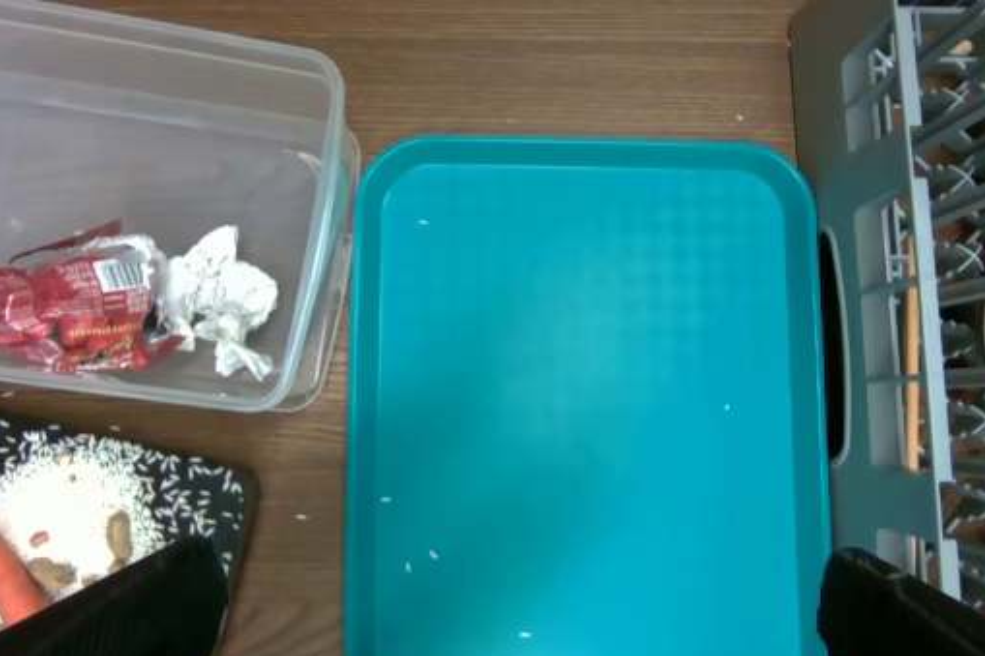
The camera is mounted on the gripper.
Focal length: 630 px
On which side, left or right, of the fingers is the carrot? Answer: left
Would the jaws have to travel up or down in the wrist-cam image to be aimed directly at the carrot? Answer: down
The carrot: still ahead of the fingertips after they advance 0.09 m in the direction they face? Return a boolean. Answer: True
